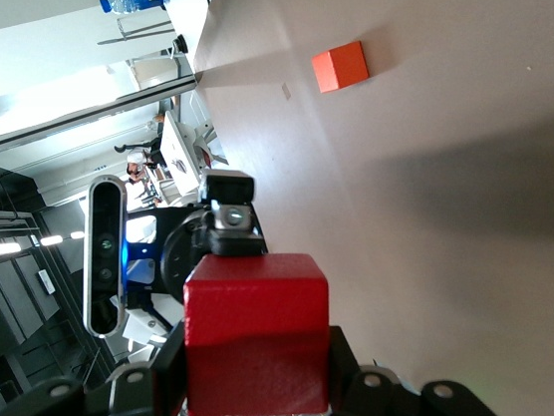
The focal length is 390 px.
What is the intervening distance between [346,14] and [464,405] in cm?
49.1

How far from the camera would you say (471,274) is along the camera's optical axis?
1.526 ft

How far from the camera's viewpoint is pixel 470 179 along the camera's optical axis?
0.409 m

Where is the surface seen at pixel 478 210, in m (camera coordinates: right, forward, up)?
(0.222, 0.415, -0.003)

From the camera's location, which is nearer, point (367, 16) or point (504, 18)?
point (504, 18)

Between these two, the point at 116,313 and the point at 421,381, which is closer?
the point at 116,313

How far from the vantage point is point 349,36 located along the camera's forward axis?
0.500 m

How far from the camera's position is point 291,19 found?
0.612 meters

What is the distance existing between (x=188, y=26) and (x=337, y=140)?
2.517 feet

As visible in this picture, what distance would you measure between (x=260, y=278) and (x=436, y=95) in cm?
35.2

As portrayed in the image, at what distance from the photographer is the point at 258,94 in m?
0.864

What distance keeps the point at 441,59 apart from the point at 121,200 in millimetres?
331

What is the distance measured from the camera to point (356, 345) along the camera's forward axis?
938 millimetres

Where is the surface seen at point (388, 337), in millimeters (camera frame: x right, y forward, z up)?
(219, 754, -255)

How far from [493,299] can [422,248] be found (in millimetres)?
114

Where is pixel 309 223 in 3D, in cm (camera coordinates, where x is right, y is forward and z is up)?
(7.6, 90.4, -3.7)

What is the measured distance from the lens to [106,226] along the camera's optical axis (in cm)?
28.0

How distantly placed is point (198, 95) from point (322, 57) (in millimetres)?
968

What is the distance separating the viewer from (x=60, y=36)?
238.8 centimetres

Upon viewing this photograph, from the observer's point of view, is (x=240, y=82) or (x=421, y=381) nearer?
(x=421, y=381)

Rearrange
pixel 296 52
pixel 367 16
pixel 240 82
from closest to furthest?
pixel 367 16 < pixel 296 52 < pixel 240 82

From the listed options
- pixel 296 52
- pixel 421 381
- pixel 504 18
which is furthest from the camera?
pixel 421 381

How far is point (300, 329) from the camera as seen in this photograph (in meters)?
0.140
